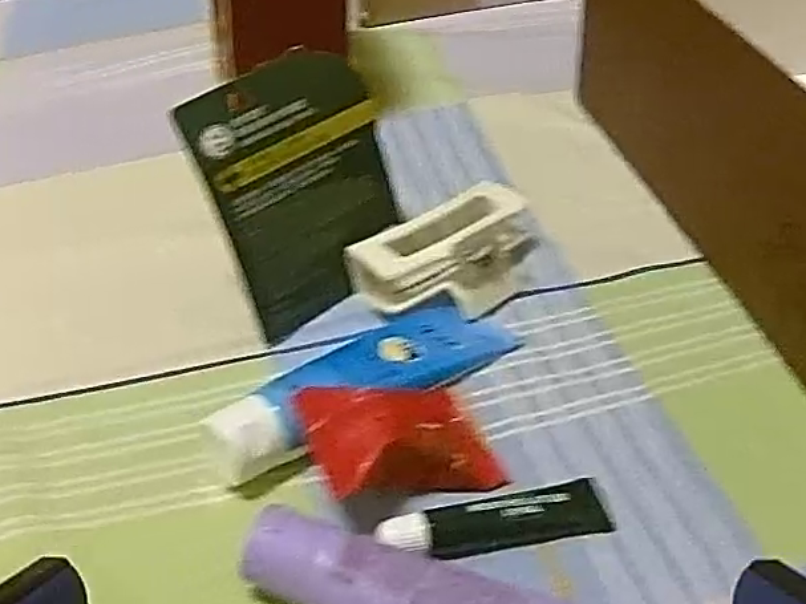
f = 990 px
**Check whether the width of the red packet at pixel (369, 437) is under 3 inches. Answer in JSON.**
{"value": true}

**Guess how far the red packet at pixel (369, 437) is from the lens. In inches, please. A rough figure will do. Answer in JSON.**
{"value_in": 13}

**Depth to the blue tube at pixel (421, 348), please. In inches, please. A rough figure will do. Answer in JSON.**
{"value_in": 16}

